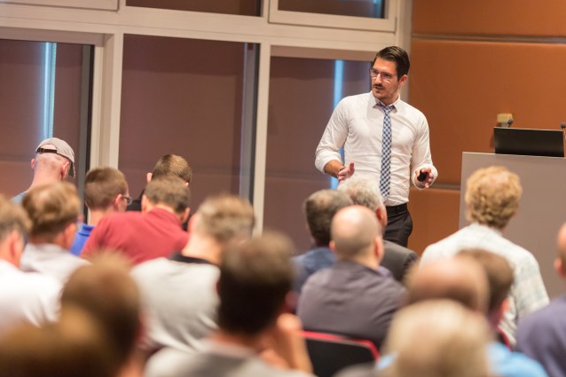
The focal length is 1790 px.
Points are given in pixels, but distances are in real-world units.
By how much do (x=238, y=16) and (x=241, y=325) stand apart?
891cm

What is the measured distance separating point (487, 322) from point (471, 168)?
5.37 meters

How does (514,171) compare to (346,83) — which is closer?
(514,171)

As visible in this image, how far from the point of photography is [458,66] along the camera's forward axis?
41.5 ft

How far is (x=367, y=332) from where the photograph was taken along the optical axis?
5.46 m

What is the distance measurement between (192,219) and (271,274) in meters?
2.25

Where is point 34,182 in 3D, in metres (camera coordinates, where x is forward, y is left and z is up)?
(9.85, 1.37, 0.03)

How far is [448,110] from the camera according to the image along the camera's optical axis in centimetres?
1265

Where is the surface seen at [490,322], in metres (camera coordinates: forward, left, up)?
(4.83, -0.56, -0.36)

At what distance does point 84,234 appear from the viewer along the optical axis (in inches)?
307

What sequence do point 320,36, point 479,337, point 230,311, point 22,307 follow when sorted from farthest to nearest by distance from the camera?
point 320,36 → point 22,307 → point 230,311 → point 479,337

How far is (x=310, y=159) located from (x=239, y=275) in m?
9.48

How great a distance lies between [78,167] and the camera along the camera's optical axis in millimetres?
12620

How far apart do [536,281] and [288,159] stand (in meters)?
7.13

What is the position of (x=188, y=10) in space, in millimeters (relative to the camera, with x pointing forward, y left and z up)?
(12668, 667, 1259)

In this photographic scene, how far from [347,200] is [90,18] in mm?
5368

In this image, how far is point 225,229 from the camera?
5915 mm

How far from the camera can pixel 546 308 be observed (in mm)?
4990

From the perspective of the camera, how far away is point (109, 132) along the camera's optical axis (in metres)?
12.3

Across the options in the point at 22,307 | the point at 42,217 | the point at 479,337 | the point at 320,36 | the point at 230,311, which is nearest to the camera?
the point at 479,337

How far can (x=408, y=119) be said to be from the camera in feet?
35.3

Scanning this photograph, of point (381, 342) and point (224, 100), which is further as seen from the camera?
point (224, 100)

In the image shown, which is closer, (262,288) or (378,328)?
(262,288)
